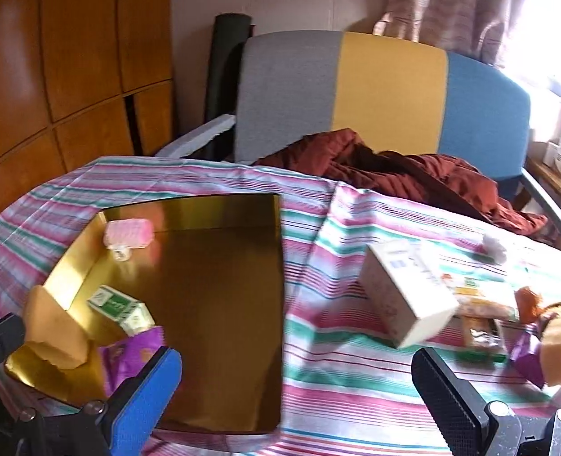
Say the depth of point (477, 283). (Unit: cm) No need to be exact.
24 cm or so.
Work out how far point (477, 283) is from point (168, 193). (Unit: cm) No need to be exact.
Around 49 cm, point to point.
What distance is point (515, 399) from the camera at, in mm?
The depth is 155 mm.
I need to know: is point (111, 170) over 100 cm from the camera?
No
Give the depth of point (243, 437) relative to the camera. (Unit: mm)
Maybe 125 mm.
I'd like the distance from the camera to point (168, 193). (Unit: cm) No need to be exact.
Its depth is about 47 cm.
